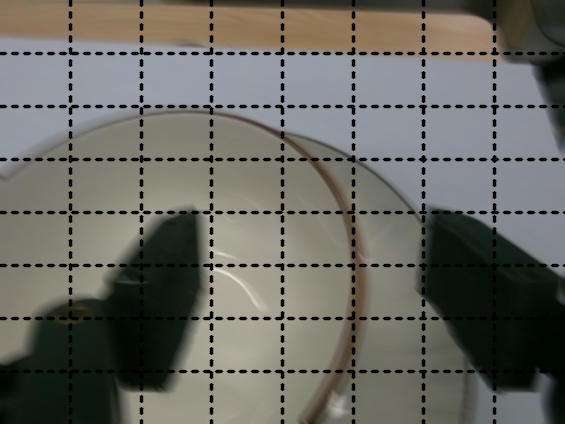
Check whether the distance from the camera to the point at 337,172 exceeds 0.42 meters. No.
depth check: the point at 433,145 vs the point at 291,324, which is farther The point at 433,145.
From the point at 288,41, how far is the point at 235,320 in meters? About 0.234 meters.
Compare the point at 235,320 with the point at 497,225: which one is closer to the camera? The point at 235,320.
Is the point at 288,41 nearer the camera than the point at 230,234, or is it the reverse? The point at 230,234.
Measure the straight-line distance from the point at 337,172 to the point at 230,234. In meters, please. About 0.054 meters.
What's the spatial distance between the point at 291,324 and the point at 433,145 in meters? About 0.127 meters.
